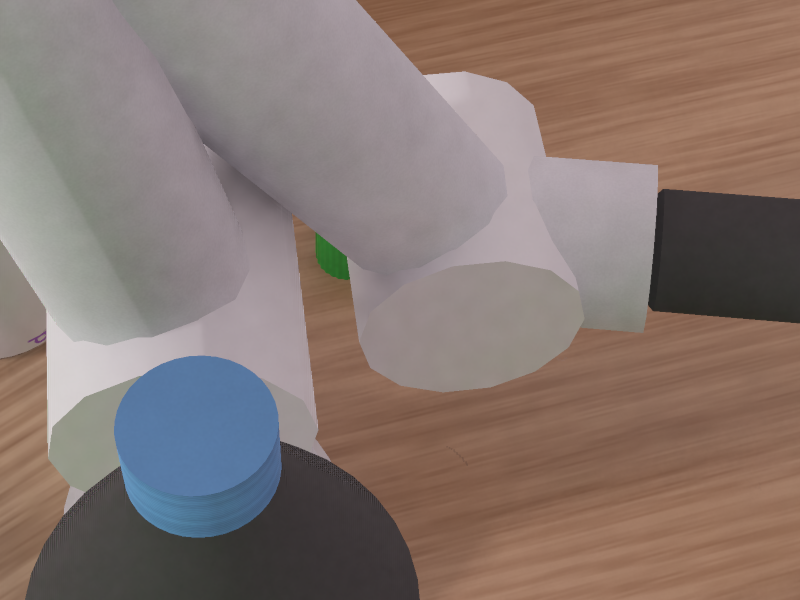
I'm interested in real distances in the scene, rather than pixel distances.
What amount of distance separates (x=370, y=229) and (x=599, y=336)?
0.210 meters

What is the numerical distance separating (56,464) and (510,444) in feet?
0.762

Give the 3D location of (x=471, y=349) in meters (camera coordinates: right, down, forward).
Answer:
(0.025, 0.017, 0.573)

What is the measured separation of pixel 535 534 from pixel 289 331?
19.7 cm

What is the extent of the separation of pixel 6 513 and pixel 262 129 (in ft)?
0.852

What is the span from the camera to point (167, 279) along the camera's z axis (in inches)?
17.24

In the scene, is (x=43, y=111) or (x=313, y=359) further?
(x=313, y=359)

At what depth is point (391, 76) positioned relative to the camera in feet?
1.537

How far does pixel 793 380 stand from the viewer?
2.231 ft

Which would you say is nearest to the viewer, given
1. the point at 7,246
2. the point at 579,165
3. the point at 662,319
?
the point at 7,246

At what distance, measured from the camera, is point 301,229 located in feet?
2.359

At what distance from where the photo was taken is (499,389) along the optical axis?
67.3cm

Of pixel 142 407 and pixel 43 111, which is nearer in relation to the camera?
pixel 142 407

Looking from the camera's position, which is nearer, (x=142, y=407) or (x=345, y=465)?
(x=142, y=407)

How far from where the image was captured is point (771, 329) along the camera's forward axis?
0.695 metres

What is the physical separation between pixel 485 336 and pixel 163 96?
193 mm

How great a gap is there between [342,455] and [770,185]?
239 mm

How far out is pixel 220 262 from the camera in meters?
0.453

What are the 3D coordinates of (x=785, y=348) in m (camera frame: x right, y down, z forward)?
(0.163, 0.020, 0.689)

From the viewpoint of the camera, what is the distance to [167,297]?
0.443 metres

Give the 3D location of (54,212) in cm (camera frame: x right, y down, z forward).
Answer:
(-8.6, -2.2, 40.5)

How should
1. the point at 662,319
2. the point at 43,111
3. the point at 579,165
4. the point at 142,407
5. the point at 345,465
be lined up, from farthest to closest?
the point at 662,319 > the point at 345,465 > the point at 579,165 > the point at 43,111 > the point at 142,407

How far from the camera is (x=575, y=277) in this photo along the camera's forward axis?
55.6 cm
